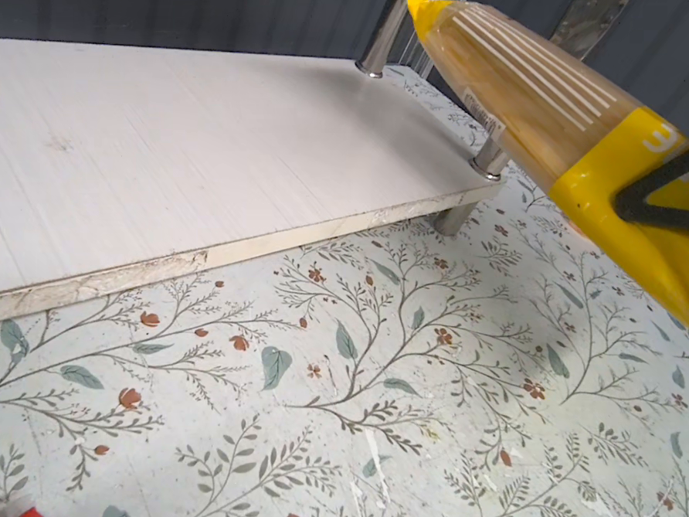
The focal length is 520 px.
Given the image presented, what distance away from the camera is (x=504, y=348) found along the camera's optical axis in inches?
16.91

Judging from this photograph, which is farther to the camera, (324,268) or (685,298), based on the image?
(324,268)

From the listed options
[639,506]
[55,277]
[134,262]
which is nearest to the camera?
[55,277]

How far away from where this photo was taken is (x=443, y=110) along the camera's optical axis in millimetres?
774

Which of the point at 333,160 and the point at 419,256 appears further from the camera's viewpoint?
the point at 419,256

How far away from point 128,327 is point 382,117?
0.294 metres

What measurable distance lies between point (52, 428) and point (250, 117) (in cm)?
23.8

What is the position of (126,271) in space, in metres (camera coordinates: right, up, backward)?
(-0.101, -0.006, -0.229)

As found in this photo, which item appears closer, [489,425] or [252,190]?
[252,190]

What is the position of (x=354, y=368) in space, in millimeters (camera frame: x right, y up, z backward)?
(4, -67, -339)

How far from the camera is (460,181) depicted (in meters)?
0.452

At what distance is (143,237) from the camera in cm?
24.4

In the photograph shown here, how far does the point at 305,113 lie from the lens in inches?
16.46

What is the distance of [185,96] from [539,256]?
0.387 metres

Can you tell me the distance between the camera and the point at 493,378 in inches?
15.59

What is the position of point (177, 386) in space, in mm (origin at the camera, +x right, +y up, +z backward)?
(-92, -66, -270)

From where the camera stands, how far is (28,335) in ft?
0.822

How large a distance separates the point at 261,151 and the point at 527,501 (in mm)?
265

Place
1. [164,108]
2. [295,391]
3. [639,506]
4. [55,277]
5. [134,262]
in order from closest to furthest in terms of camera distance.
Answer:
[55,277]
[134,262]
[295,391]
[164,108]
[639,506]

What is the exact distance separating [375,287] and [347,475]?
6.32 inches

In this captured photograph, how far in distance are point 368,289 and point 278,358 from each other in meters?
0.113

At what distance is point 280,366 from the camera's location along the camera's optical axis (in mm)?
312

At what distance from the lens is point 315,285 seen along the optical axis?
1.251ft
